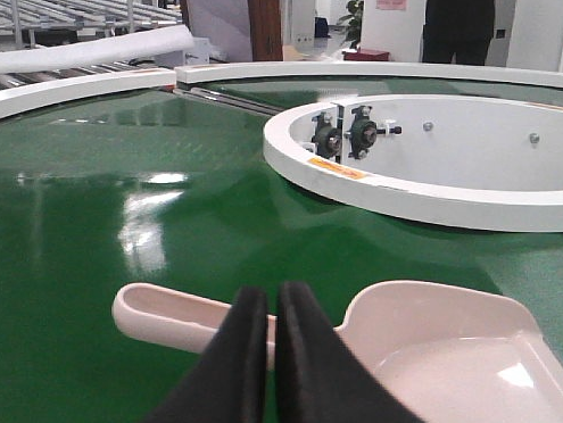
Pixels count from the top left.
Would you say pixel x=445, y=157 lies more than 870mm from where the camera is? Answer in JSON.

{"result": true}

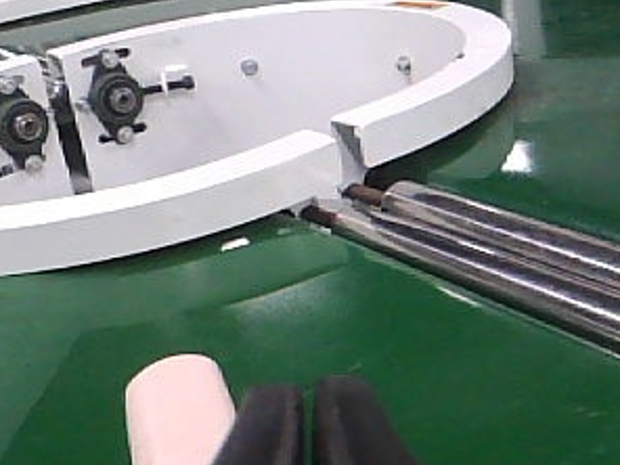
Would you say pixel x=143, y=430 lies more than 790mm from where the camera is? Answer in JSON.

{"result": false}

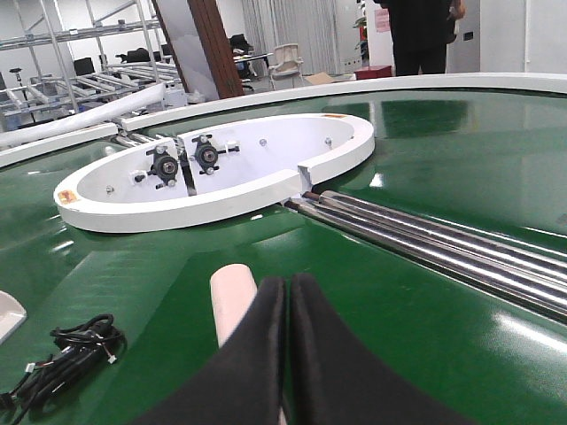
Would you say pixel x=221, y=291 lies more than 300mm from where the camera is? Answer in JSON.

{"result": true}

